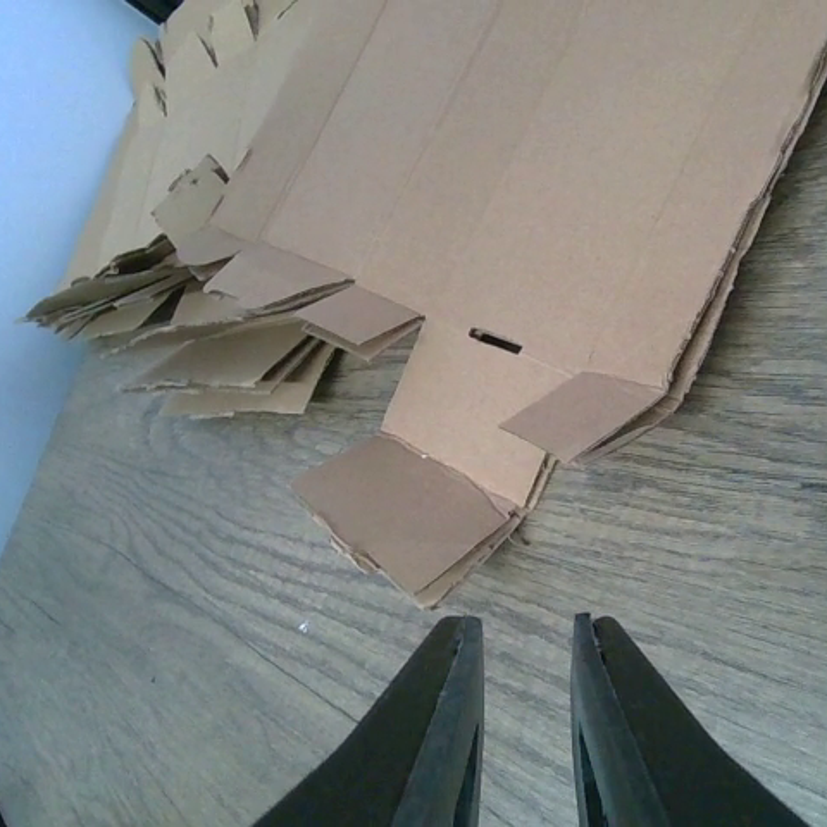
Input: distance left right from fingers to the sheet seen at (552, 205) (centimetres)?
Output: 1.1 cm right to line up with the sheet seen at (552, 205).
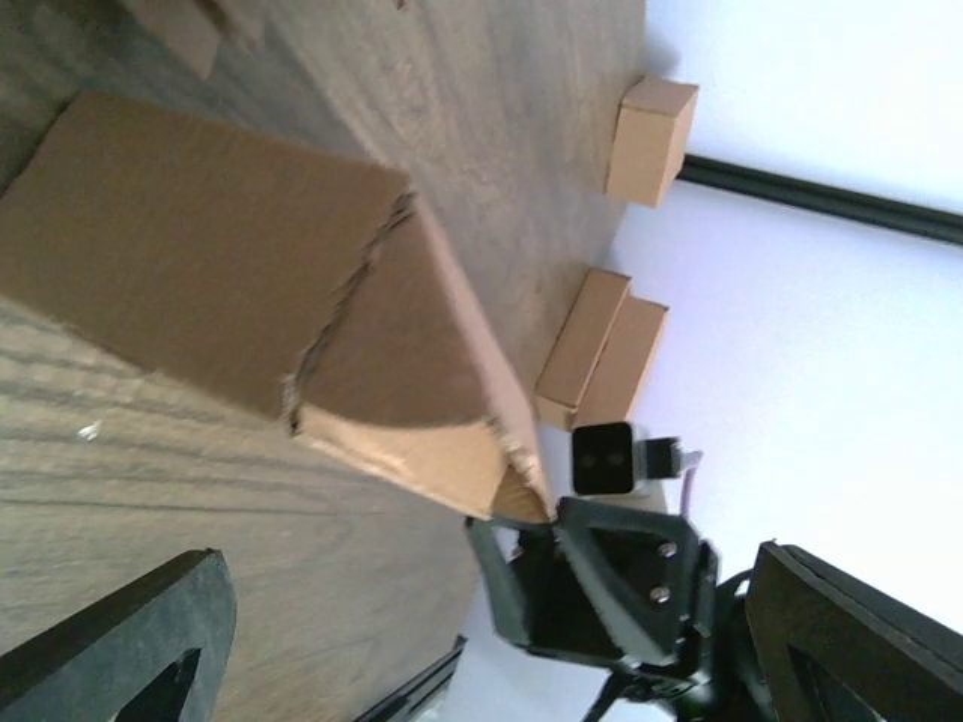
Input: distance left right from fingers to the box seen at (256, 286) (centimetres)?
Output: 4.4 cm left to line up with the box seen at (256, 286).
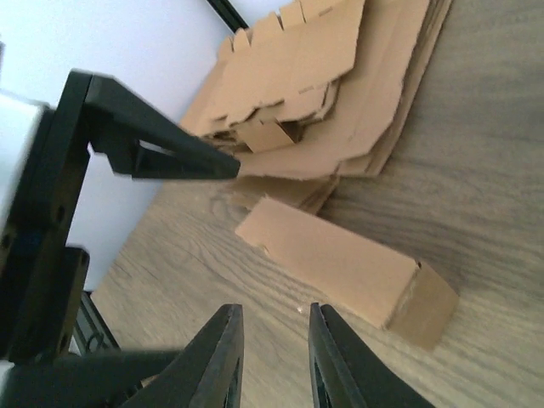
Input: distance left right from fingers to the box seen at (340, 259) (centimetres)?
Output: 5.0 cm right to line up with the box seen at (340, 259).
